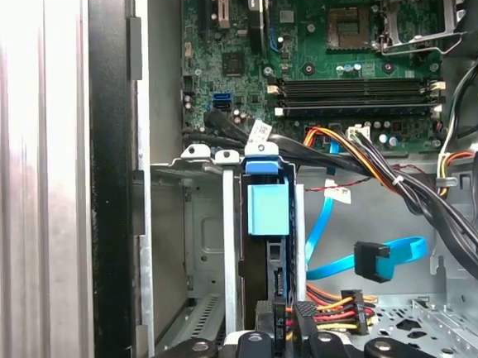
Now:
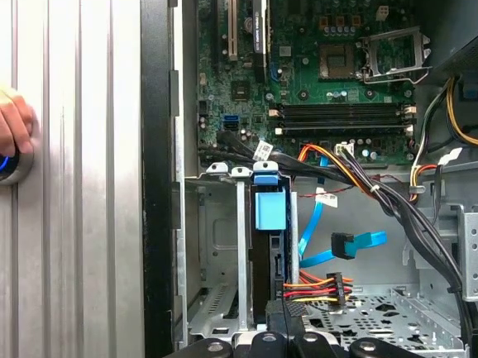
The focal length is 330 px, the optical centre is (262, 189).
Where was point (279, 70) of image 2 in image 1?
[280, 39]
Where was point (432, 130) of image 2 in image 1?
[463, 111]
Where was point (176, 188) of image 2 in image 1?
[139, 179]
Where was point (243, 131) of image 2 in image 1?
[236, 112]
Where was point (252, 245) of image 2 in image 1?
[244, 256]
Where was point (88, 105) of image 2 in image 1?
[55, 83]
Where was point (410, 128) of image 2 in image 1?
[438, 108]
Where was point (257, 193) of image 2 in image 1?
[250, 186]
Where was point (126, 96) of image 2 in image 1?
hidden
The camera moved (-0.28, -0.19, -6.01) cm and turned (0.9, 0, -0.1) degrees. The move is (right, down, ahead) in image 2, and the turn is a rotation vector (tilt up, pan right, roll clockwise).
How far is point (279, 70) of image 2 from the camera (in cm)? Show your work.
Match in image 1: (280, 39)
Lens distortion: small
Corrected for the turn = (280, 39) rotated by (-0.9, 0, 0.1) degrees = (280, 45)
Parallax in y = 45 − 70 = -25 px
Pixels from centre = 45 − 189 = -144 px
Depth = (focal length × move down − pixels from centre × move ahead) / parallax = (330 × (-0.19) − (-144) × (-6.01)) / (-25) = (-62.7 − 865.44) / (-25) = -928.14 / (-25) = 37.1 cm
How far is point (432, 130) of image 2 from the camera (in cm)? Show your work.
Match in image 1: (463, 111)
Lens distortion: small
Corrected for the turn = (463, 111) rotated by (-0.9, 0, 0.1) degrees = (462, 117)
Parallax in x = 462 − 432 = 30 px
Pixels from centre = 462 − 262 = 200 px
Depth = (focal length × move right − pixels from centre × move ahead) / parallax = (330 × (-0.28) − 200 × (-6.01)) / 30 = (-92.4 − (-1202)) / 30 = 1109.6 / 30 = 37.0 cm
